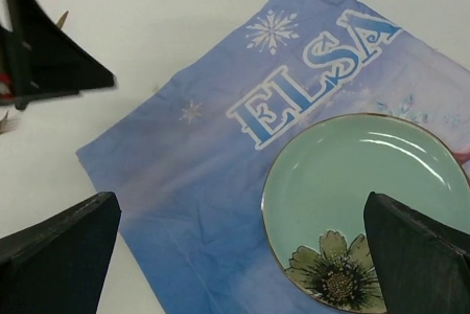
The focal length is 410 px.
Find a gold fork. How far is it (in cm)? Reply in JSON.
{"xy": [4, 125], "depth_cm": 62.0}
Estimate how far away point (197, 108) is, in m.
0.524
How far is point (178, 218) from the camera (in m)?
0.463
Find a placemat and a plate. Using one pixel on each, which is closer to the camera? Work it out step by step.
Placemat: pixel (185, 163), depth ~ 49.2 cm
Plate: pixel (352, 156), depth ~ 43.2 cm
Compare the depths: 43.2 < 49.2
Answer: plate
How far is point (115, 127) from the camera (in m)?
0.552
